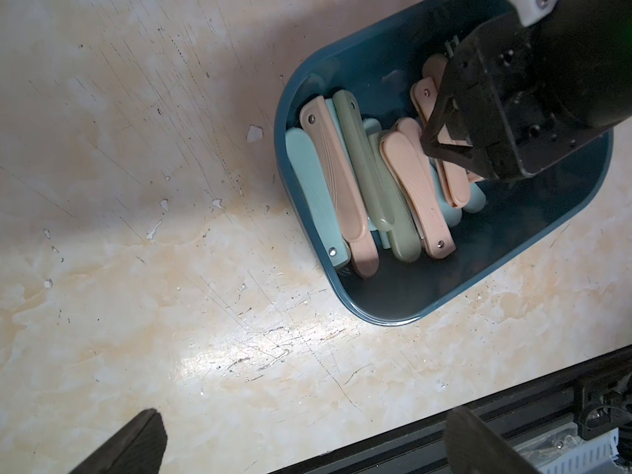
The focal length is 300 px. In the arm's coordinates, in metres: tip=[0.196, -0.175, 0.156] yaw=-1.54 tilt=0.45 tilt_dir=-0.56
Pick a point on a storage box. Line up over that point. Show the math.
Storage box: pixel (495, 242)
Spot straight below the gripper: (251, 311)
Offset right in the image ≈ 0.181 m
Offset up in the image ≈ 0.050 m
Image right, in the arm's axes = (cos(yaw), sin(yaw)) = (cos(-1.54), sin(-1.54)) = (0.031, -1.000)
Image up, in the arm's axes = (-sin(yaw), cos(yaw)) = (1.000, 0.031)
Move = offset right × image right + offset up × image up = 0.181 × (0.031, -1.000) + 0.050 × (1.000, 0.031) = (0.056, -0.179) m
Target = tip + move = (0.196, -0.175) + (0.056, -0.179) = (0.252, -0.354) m
Length of the move = √(0.056² + (-0.179)²) = 0.188 m
Lined up to begin with (within 0.02 m)? 0.188 ≥ 0.02, so no
